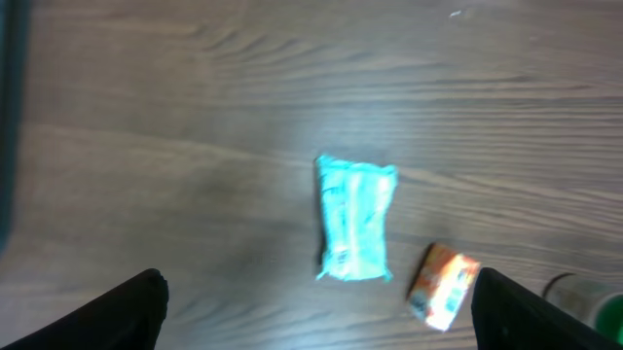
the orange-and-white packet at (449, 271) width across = 5 cm
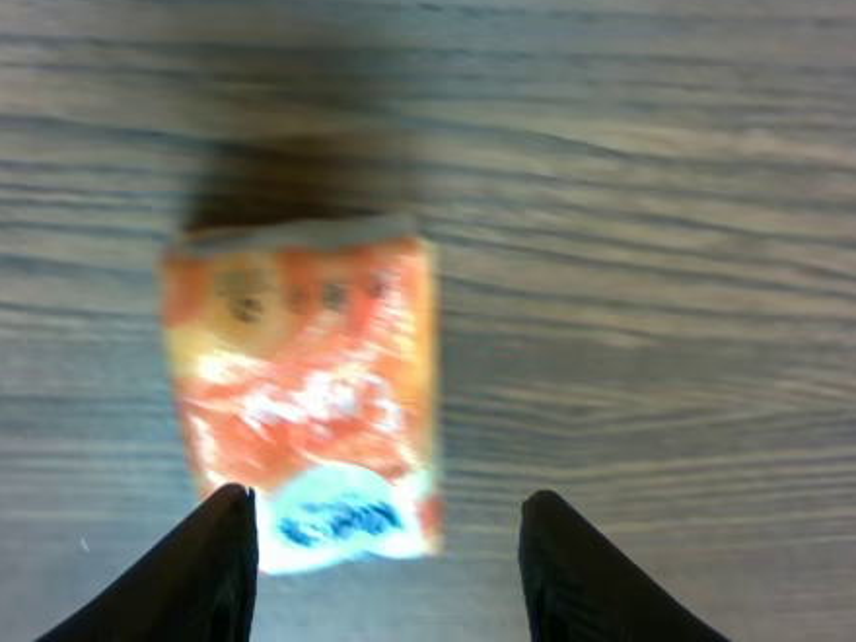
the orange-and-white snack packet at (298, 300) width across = 5 cm
